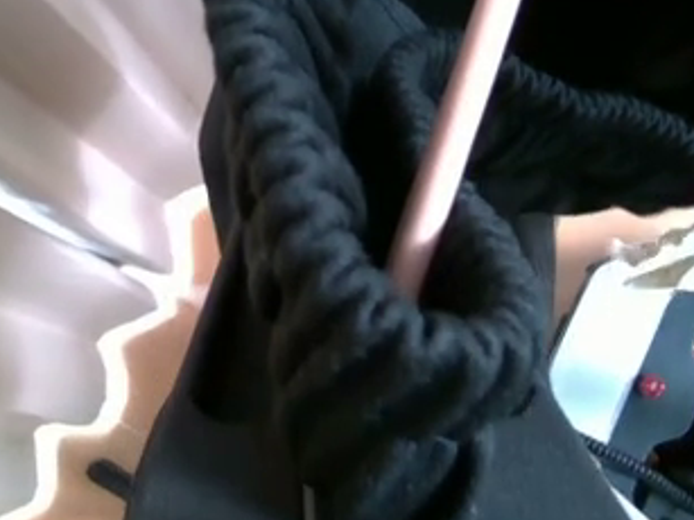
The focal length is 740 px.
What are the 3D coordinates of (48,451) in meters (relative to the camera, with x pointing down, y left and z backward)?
(0.360, 0.561, -1.344)

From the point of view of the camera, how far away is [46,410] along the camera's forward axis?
3.743 feet

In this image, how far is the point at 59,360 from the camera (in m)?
1.187

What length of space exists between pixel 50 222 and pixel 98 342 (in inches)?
16.85

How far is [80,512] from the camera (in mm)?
1314

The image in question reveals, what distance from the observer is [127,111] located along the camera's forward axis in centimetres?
104.7

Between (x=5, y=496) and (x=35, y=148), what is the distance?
68.2 cm

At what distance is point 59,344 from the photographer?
119.1 centimetres

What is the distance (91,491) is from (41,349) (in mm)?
339

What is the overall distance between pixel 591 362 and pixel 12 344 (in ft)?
2.709

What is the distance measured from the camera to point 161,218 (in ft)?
4.436

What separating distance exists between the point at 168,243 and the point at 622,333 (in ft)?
2.592

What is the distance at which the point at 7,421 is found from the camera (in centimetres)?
116.5

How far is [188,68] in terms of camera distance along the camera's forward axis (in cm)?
122.6

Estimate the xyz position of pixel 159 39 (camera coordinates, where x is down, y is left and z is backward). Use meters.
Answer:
(-0.350, 0.297, -1.125)

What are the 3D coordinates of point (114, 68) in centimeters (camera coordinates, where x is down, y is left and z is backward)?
(-25.3, 30.7, -93.4)

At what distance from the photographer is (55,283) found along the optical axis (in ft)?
3.537
